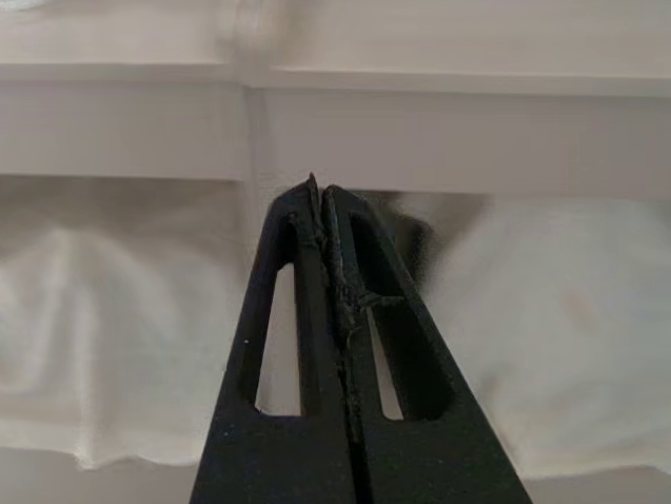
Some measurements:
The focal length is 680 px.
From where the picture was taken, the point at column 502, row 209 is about 65.0 cm away.
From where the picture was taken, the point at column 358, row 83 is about 44.2 cm away.
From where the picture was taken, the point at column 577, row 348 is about 74.0 cm away.
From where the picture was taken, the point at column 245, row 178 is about 51.4 cm away.
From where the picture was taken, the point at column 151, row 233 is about 74.5 cm away.
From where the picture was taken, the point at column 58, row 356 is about 77.3 cm away.
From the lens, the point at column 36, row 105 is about 47.1 cm away.
